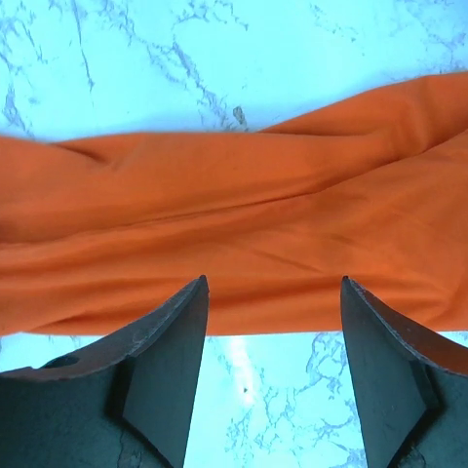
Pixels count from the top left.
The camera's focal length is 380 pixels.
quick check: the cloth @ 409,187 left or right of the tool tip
Right.

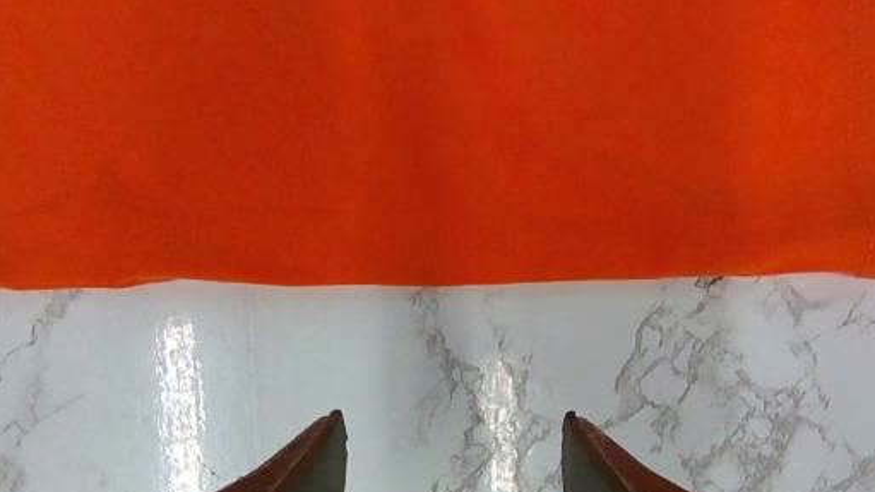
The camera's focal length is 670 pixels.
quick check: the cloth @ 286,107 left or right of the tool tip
Left.

